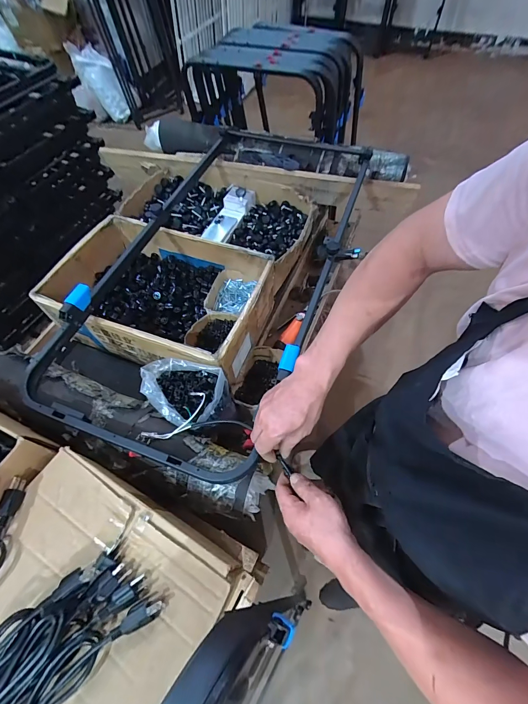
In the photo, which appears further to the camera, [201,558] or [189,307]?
[189,307]

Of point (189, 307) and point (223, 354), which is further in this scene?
point (189, 307)

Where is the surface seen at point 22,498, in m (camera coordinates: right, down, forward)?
(-0.363, 0.221, 0.487)

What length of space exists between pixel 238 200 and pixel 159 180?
13.02 inches

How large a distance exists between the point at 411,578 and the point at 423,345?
1401 millimetres

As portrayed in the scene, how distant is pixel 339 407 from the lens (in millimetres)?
1515

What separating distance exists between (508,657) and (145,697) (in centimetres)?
40.0

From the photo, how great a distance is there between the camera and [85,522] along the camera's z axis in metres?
0.485

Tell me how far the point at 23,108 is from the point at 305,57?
5.283 feet

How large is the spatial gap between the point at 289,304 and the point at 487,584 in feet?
2.795

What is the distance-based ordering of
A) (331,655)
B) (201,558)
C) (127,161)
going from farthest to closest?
(127,161)
(331,655)
(201,558)

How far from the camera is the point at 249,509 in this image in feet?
1.805

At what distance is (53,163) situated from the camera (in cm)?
202.2

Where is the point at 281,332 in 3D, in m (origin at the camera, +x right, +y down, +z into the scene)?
(0.053, -0.058, 0.951)

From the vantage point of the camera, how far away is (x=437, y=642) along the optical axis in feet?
1.078

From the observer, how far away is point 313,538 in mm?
431

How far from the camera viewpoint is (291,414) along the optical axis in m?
0.461

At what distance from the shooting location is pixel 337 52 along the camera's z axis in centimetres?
128.0

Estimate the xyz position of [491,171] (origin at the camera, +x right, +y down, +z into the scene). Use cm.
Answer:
(23.1, -18.3, 32.8)

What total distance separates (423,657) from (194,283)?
900mm

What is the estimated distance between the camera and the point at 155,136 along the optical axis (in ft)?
4.497

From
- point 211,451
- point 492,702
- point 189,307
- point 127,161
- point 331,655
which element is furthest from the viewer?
point 127,161
